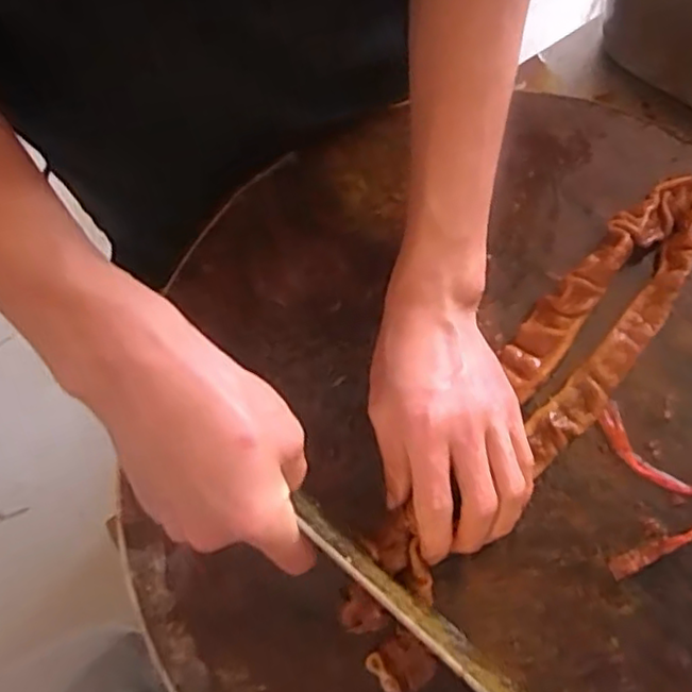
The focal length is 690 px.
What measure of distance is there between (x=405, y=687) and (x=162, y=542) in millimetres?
161

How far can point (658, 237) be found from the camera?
0.396m

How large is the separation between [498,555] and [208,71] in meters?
0.323

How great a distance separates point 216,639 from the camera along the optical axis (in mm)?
402

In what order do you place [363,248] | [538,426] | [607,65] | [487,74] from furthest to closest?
[607,65] > [363,248] > [538,426] > [487,74]

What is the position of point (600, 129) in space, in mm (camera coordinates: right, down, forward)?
(171, -146, 436)

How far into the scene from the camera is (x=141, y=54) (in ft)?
1.217

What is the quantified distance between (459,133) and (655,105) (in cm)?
27.0

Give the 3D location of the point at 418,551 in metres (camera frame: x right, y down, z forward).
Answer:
(0.040, 0.110, 0.371)

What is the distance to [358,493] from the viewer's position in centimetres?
40.7

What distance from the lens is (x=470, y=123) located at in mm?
351

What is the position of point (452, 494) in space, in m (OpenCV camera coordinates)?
(0.057, 0.077, 0.357)

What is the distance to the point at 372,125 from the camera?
0.456 m

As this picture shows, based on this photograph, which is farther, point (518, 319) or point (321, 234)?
point (321, 234)

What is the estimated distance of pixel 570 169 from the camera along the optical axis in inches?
16.90

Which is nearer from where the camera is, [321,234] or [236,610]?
[236,610]

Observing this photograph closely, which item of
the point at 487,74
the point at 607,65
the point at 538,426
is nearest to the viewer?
the point at 487,74

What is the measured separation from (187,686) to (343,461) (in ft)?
0.479

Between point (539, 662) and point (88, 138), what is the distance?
1.240 feet

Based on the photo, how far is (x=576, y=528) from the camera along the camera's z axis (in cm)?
38.2

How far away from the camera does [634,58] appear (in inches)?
20.13

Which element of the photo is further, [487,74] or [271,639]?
[271,639]

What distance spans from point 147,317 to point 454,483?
170 millimetres
